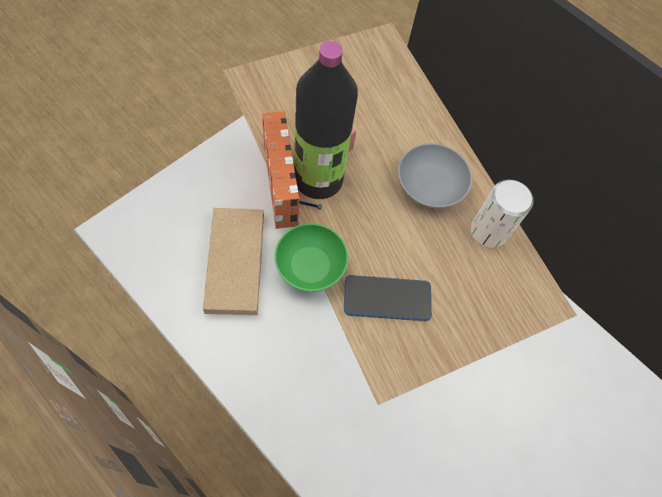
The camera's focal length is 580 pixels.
[INFO] the phone seen at (387, 298) distance from lens: 93.5 centimeters
[INFO] the point at (72, 199) rearward offset from the box seen at (234, 262): 105.2 centimeters
[INFO] range offset the point at (564, 121) behind the point at (633, 368): 25.9 centimeters
[INFO] the can seen at (501, 213) camera range: 89.4 centimeters
[INFO] the point at (287, 79) vs the point at (442, 334) farther: The point at (287, 79)
[INFO] range to the bowl seen at (311, 257): 96.1 centimeters
[INFO] depth to the point at (414, 165): 104.6 centimeters
